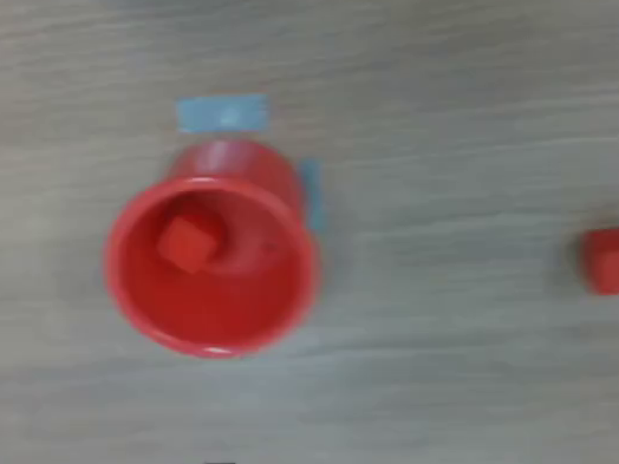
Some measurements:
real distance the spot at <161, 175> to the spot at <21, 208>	8.0 cm
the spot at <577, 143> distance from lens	36.2 cm
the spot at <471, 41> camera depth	33.9 cm
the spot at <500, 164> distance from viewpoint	36.9 cm
